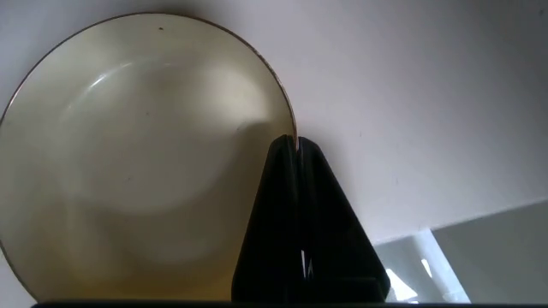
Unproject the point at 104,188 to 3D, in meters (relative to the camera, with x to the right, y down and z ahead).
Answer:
(-0.099, 0.021, 0.165)

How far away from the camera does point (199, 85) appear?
17.2cm

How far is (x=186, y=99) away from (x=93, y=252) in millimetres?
103

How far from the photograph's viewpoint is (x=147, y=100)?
17.5 centimetres

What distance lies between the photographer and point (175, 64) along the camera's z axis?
0.170m

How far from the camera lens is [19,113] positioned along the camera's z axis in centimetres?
15.1

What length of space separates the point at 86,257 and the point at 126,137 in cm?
7.2

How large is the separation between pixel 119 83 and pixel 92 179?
0.195ft

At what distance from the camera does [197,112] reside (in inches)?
6.88

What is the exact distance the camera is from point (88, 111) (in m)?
0.172

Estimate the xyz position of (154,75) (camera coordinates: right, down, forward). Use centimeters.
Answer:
(-7.3, -4.8, 17.3)

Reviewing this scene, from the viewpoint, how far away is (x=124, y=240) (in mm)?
162

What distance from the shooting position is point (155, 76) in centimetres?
17.3

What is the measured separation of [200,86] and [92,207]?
9.5 centimetres

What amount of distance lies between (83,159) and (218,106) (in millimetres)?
86

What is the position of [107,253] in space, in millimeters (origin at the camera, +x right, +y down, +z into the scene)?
(-94, 57, 161)

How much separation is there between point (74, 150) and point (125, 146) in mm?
29

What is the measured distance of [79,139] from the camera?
0.556ft
